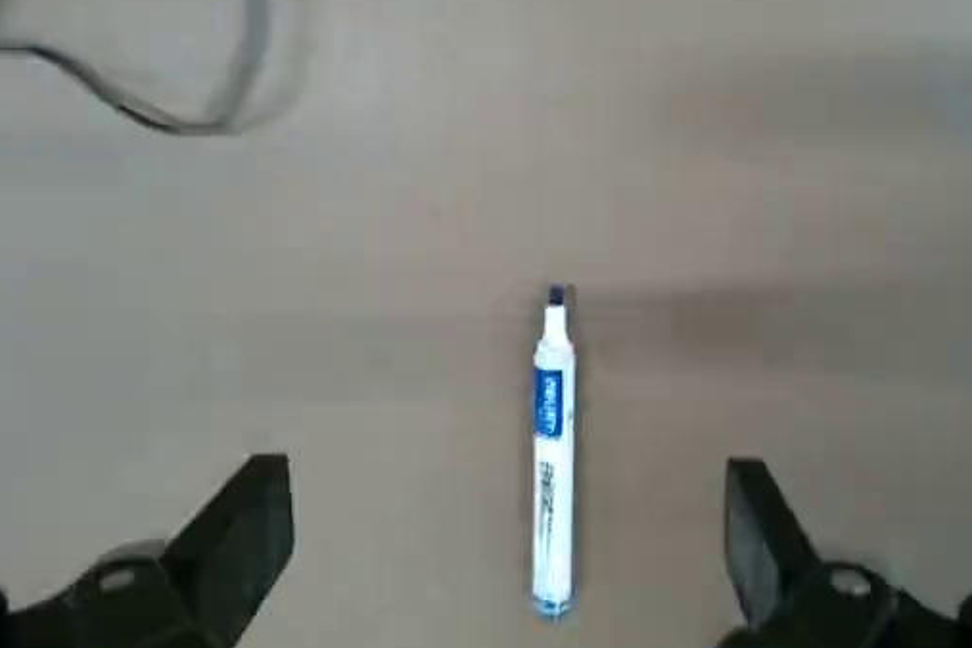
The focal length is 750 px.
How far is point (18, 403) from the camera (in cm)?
34.4
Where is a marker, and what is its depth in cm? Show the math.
Pixel: (549, 457)
Edges: (554, 286), (554, 618)
Span in the image = 618 - 286 = 332 px
True span ≈ 14.3 cm
Distance = focal length × true span / span in the image = 750 × 14.3 / 332 = 32.3 cm
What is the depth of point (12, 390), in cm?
34.3
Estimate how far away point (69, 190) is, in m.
0.320
